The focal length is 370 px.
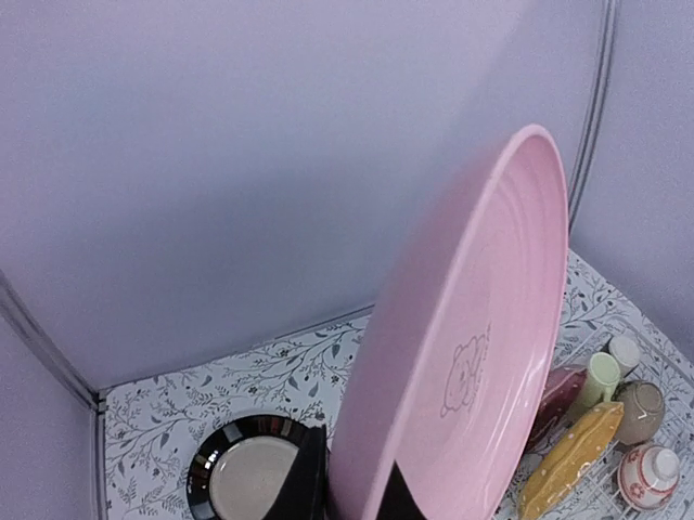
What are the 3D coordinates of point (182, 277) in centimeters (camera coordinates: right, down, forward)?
(-25.1, 3.6, 53.8)

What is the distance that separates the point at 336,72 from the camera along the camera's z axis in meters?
0.450

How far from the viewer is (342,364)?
62.7 centimetres

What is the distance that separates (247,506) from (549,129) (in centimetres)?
86.2

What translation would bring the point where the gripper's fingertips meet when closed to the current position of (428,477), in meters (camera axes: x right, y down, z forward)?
(0.037, 0.047, 0.047)

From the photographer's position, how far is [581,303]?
0.679m

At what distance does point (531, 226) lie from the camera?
0.162 metres

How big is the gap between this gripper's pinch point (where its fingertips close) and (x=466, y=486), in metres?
0.128

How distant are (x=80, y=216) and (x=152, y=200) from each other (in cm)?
10.9

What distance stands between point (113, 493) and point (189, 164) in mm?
531

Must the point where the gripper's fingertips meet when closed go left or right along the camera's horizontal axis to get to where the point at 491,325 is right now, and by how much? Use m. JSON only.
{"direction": "right", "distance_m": 0.069}

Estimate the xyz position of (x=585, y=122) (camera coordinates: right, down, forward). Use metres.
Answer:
(0.554, -0.303, 0.688)

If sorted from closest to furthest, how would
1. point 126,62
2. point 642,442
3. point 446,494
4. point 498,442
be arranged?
point 446,494 < point 498,442 < point 126,62 < point 642,442

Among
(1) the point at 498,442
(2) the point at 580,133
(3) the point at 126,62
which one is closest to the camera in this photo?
(1) the point at 498,442

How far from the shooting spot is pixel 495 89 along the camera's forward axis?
0.553m

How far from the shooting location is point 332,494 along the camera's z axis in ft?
0.215

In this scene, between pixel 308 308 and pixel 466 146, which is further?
pixel 308 308

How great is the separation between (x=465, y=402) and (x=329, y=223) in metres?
0.454

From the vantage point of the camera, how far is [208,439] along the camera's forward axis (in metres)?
0.493

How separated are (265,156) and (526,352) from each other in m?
0.407

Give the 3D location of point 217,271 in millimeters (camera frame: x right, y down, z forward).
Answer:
(-198, 26, 557)

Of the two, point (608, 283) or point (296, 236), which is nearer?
point (296, 236)

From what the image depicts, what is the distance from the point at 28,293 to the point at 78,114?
11.92 inches

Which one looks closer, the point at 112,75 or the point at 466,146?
the point at 112,75

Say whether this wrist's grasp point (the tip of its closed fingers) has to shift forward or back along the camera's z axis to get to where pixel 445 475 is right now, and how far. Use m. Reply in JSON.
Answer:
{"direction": "forward", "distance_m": 0.061}

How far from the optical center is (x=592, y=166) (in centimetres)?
74.1

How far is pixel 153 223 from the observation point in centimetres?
47.1
